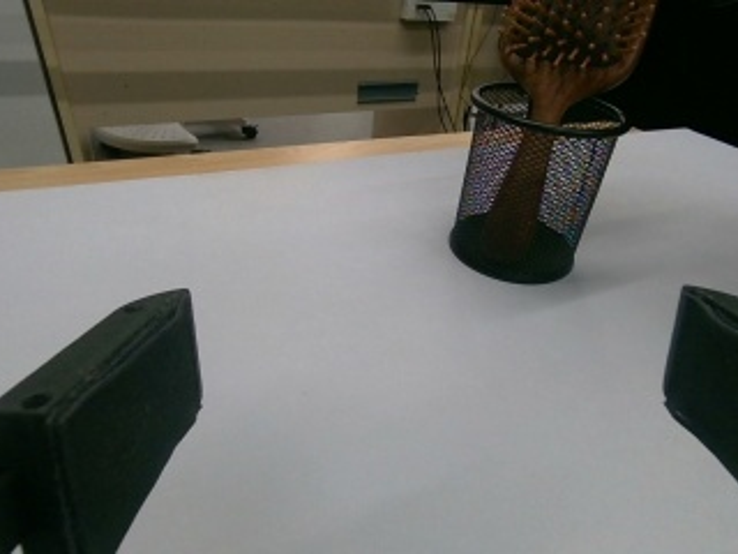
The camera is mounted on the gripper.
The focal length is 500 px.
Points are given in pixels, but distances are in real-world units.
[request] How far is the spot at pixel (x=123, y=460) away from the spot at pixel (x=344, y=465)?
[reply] 13.3 centimeters
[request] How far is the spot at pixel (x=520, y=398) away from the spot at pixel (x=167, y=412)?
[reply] 18.0 centimeters
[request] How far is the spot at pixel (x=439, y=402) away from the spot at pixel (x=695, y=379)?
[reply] 14.7 centimeters
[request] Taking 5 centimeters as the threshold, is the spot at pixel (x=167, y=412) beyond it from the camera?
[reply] yes
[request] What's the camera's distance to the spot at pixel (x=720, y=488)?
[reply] 19.4 centimeters
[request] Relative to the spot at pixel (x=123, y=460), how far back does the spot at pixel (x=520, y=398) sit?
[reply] 15.7 centimeters
